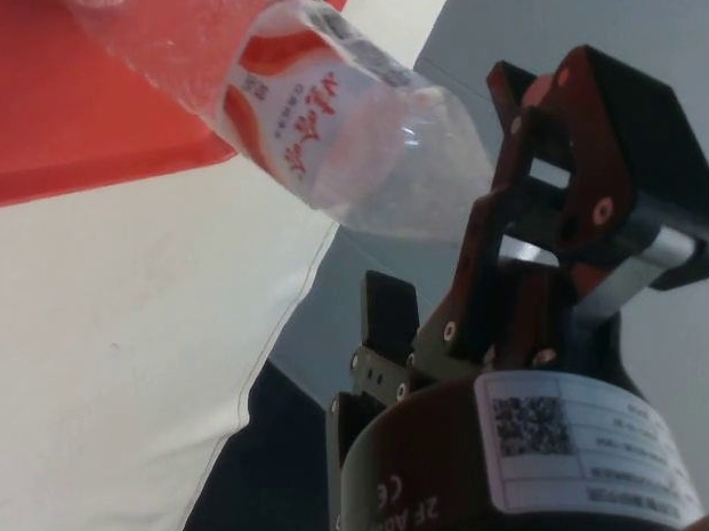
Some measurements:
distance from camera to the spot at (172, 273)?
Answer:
0.530 m
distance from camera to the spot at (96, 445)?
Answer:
0.622 m
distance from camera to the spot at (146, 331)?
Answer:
0.558 m
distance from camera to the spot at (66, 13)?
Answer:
0.309 m
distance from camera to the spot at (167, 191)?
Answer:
0.456 m
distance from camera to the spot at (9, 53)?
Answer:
0.299 m
